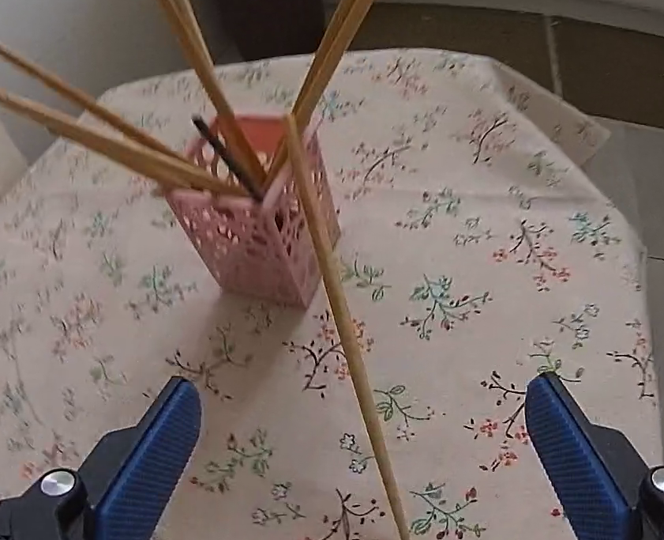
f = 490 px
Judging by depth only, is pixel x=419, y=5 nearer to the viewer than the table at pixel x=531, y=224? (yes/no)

no

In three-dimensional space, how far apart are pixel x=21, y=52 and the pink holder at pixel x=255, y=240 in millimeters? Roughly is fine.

599 millimeters

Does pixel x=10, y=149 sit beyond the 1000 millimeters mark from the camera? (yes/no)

no

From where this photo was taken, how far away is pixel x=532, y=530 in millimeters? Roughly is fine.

Depth: 213 millimeters.

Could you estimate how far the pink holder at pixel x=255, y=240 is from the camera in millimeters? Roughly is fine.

About 267 millimeters from the camera.

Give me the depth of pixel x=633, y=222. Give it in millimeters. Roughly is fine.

About 620 millimeters from the camera.

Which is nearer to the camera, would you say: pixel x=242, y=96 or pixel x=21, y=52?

The closer one is pixel x=242, y=96.

